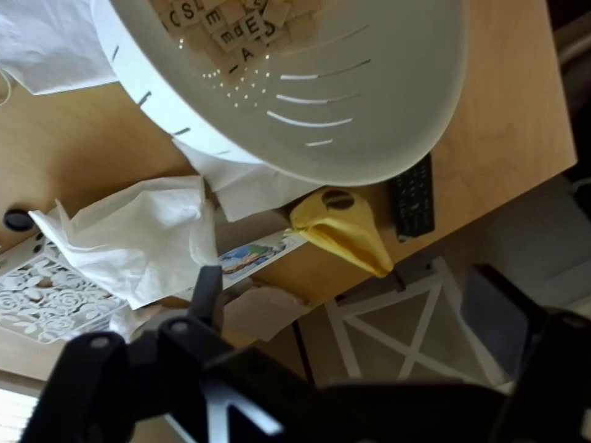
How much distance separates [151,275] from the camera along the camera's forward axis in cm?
53.7

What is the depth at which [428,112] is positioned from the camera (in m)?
0.290

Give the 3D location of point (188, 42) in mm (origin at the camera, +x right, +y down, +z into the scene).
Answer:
(-84, -140, 349)

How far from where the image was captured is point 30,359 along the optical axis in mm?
711

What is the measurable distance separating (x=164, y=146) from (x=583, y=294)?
128.6 cm

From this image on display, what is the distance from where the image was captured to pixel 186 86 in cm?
18.7

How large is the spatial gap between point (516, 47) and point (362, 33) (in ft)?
0.836

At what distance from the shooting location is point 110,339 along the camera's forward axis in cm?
10.4

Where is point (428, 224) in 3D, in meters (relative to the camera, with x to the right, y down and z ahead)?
(0.180, 0.004, 0.633)

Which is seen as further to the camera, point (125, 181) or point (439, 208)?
point (439, 208)

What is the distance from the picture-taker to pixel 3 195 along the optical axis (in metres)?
0.470

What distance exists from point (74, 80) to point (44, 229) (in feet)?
0.570

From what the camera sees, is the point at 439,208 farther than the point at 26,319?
Yes

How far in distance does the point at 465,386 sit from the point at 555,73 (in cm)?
58.4

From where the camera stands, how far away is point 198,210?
51.8 centimetres

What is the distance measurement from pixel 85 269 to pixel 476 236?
1257mm

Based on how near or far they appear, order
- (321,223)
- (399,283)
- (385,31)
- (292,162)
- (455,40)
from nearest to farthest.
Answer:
(292,162), (455,40), (385,31), (321,223), (399,283)

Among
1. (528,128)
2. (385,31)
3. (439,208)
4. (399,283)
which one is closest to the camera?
(385,31)

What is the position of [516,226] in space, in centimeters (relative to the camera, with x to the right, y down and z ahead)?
(67.3, 1.5, 144.2)

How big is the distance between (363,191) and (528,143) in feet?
0.793

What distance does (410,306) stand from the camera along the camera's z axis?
1326 millimetres

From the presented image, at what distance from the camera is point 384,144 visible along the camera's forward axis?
0.279 m

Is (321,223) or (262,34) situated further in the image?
(321,223)
